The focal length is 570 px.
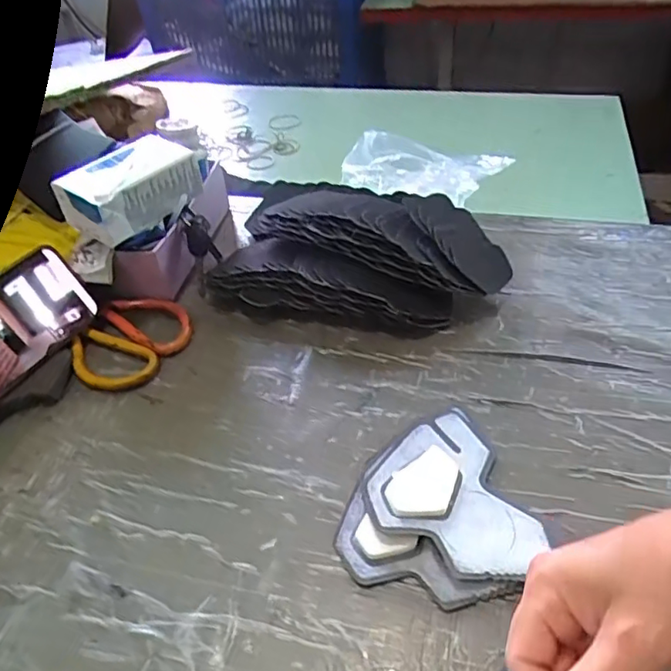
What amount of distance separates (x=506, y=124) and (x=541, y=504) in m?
0.826

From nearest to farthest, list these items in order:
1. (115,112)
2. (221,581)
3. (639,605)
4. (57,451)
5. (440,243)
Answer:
(639,605)
(221,581)
(57,451)
(440,243)
(115,112)

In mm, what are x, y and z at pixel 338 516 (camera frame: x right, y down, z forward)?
(2, 119, 377)

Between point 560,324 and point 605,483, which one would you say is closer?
point 605,483

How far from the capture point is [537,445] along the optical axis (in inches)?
15.87

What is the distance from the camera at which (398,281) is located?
0.475m

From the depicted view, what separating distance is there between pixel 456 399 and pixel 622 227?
0.283m

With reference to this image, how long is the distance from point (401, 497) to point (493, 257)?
246 mm

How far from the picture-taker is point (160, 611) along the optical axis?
1.120 ft

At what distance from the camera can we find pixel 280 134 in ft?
2.710

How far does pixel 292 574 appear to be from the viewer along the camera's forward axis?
35.3 centimetres

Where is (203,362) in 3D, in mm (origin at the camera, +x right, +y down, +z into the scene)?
(-111, 22, 483)

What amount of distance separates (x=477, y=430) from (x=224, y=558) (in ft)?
0.634

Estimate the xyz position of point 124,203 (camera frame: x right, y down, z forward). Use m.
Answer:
(-0.169, -0.106, 0.460)

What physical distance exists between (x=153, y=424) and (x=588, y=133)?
0.941m

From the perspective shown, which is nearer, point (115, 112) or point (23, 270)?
point (23, 270)

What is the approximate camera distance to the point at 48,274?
47.8 centimetres

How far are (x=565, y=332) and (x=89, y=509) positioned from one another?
1.284 ft

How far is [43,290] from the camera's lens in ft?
1.558

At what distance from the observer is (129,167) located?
481 mm

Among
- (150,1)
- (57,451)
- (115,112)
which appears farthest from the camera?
(150,1)

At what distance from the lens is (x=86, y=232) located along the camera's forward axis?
0.488m

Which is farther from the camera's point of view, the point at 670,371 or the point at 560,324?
the point at 560,324
